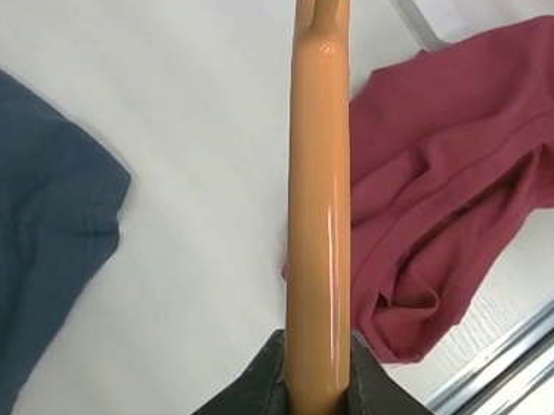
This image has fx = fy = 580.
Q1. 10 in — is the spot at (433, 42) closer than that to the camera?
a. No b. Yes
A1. a. No

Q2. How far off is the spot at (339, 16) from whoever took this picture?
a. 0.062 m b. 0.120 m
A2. b. 0.120 m

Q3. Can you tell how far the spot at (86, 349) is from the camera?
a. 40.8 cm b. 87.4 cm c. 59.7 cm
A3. a. 40.8 cm

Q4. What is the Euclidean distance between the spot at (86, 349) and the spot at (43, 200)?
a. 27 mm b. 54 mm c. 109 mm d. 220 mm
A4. c. 109 mm

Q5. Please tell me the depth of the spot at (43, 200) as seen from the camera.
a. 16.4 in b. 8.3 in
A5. a. 16.4 in

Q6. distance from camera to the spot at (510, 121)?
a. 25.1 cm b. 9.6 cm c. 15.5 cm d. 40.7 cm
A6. d. 40.7 cm

